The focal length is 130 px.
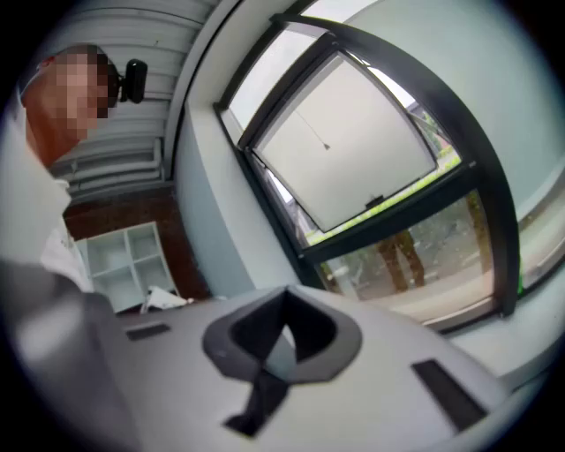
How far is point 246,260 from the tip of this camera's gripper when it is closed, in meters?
0.492

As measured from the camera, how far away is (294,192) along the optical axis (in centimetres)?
90.5

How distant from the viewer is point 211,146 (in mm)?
716

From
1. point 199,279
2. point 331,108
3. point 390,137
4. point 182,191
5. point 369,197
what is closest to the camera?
point 390,137

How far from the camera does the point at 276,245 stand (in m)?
0.714

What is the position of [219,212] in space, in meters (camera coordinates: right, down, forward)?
(-0.305, -0.050, 0.580)

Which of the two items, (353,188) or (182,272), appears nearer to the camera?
(353,188)

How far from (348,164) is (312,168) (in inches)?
8.34

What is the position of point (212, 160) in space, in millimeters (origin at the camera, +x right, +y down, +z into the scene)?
(-422, -366, 675)

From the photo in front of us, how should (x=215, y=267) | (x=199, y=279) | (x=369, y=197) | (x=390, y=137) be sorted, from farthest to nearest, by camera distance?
1. (x=199, y=279)
2. (x=215, y=267)
3. (x=369, y=197)
4. (x=390, y=137)

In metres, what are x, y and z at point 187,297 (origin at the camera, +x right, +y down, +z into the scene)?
(-1.031, 0.785, 1.116)

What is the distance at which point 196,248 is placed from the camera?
3.851ft

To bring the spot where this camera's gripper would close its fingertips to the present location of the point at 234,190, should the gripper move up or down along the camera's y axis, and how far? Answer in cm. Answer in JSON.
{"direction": "up", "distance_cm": 23.3}

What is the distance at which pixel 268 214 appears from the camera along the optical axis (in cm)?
74.5

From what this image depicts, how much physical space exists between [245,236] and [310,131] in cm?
68.0

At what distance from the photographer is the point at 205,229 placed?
2.620 feet

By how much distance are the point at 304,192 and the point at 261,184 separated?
0.981 feet

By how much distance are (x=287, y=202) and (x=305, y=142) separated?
39.6 centimetres

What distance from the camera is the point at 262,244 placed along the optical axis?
2.154 feet

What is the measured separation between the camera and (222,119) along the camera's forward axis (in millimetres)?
856

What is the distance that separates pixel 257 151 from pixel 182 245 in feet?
4.387

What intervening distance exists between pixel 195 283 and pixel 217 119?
1633mm

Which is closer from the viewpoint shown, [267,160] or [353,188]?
[353,188]

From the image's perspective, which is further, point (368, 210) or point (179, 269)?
point (179, 269)

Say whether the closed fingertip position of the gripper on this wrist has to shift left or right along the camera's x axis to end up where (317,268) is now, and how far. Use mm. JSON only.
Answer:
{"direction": "right", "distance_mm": 204}

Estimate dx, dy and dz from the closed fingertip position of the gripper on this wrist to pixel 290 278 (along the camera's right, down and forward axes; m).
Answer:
(0.039, 0.241, 0.566)

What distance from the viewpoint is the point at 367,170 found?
2.103ft
